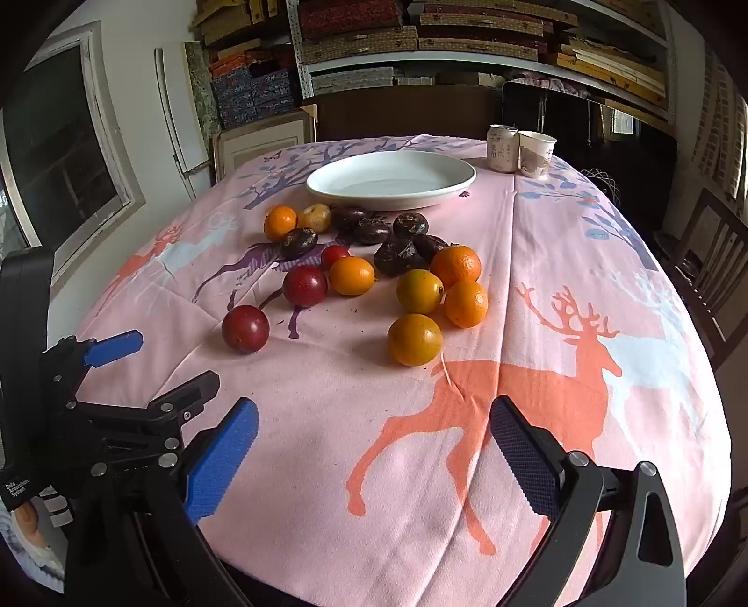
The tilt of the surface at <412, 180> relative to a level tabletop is 4 deg.
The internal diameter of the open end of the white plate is 242 mm.
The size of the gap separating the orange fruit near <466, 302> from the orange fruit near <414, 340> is 28 mm.
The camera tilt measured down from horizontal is 41 deg.
